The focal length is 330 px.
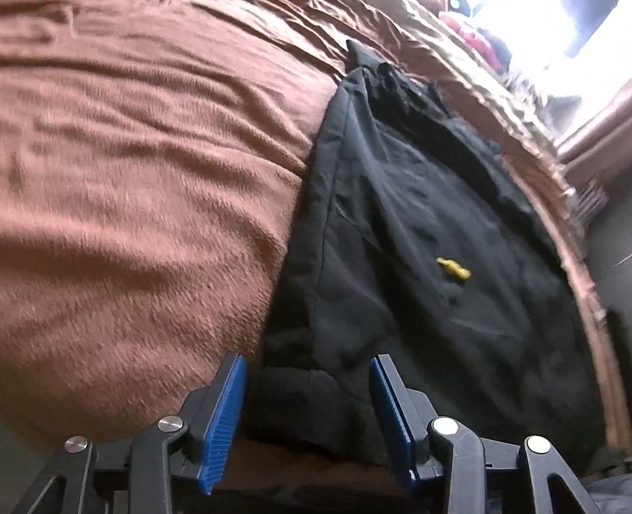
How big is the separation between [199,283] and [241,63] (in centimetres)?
22.6

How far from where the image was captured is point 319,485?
0.337ft

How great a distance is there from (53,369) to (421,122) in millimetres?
422

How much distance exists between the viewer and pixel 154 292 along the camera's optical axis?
0.106 meters

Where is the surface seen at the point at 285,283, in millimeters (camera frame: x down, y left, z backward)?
(11, 13, -135)

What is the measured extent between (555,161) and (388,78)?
1.148m

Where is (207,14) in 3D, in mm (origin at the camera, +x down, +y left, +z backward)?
(-296, 126, -300)

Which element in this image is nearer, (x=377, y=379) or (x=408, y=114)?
(x=377, y=379)

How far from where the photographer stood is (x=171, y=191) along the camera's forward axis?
13.5cm

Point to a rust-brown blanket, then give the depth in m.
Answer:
(98, 162), 0.120 m

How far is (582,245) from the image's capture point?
145.6 centimetres

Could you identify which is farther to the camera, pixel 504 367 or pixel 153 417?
pixel 504 367

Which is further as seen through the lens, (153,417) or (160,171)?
(160,171)

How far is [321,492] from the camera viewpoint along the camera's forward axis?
0.102 meters

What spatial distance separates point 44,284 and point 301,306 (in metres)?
0.097

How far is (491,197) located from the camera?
1.309 feet

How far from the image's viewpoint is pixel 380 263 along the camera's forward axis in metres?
0.166

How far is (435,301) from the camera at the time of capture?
17.1 centimetres
